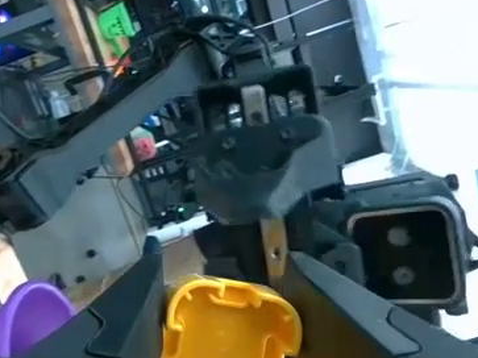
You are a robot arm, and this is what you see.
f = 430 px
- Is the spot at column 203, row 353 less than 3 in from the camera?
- No.
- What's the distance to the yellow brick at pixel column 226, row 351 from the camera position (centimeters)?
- 9.2 cm.
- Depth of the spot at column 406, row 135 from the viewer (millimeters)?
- 4422 mm.
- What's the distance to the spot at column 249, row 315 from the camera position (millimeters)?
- 93 mm.
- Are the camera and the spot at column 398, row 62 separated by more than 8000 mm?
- No.
